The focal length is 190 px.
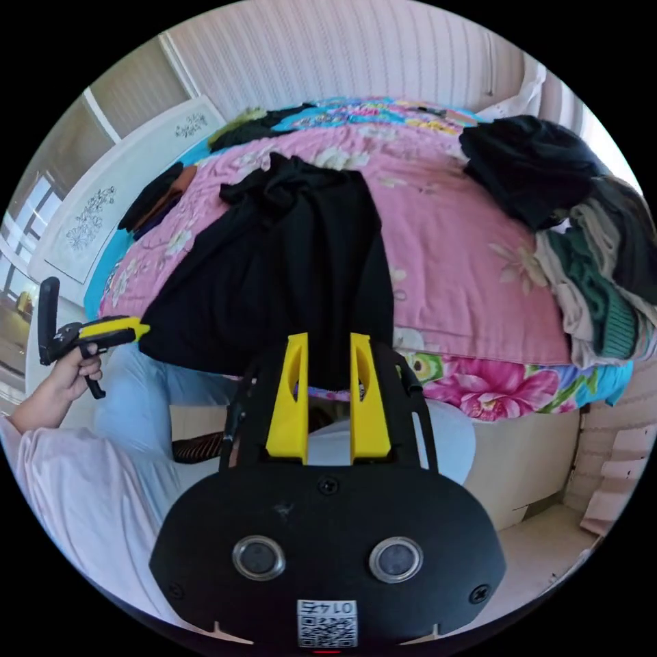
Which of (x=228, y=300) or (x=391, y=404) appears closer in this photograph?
(x=391, y=404)

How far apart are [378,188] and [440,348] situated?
0.304 metres

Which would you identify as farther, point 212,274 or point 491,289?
point 212,274

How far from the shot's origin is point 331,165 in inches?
14.22

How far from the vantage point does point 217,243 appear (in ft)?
0.994

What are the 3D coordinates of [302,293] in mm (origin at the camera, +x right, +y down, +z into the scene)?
(-36, -54, 246)

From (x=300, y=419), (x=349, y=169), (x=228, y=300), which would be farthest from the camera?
(x=349, y=169)

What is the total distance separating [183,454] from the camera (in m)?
0.281

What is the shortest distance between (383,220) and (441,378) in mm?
248

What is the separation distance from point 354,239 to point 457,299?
16.5cm

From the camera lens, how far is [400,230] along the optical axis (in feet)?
0.841

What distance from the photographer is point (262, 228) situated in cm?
30.4

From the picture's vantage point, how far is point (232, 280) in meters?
0.280

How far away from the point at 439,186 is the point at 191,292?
1.714 ft

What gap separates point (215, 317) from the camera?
0.268 metres

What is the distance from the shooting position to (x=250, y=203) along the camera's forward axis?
1.050ft

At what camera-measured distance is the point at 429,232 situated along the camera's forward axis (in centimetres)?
24.8

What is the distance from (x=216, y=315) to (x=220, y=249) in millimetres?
140

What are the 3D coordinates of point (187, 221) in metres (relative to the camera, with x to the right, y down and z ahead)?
(-0.391, -0.311, 0.385)

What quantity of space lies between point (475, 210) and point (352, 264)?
27.9 centimetres

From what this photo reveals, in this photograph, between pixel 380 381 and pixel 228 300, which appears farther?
pixel 228 300

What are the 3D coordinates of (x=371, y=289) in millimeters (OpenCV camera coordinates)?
(51, -56, 229)

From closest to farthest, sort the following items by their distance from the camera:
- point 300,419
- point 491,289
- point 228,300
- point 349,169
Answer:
1. point 300,419
2. point 491,289
3. point 228,300
4. point 349,169
